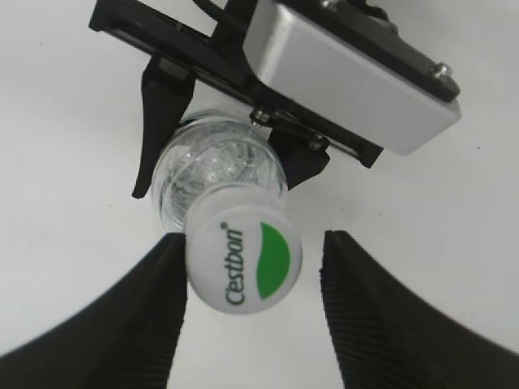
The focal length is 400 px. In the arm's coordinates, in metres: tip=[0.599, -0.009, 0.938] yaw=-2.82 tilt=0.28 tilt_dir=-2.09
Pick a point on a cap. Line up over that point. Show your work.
Cap: at (242, 247)
Where the gripper would land: (257, 262)
Offset right in the image ≈ -0.008 m
Offset up in the image ≈ 0.012 m
Image right, in the arm's axes = (cos(yaw), sin(yaw)) = (cos(-2.82), sin(-2.82)) = (-0.949, -0.316)
Image up, in the arm's axes = (-sin(yaw), cos(yaw)) = (0.316, -0.949)
Move = offset right × image right + offset up × image up = -0.008 × (-0.949, -0.316) + 0.012 × (0.316, -0.949) = (0.011, -0.009) m
Target = tip + move = (0.599, -0.009) + (0.011, -0.009) = (0.610, -0.018) m
Length of the move = √(0.011² + (-0.009)²) = 0.014 m
Lined up already (within 0.02 m)? 0.014 < 0.02, so yes
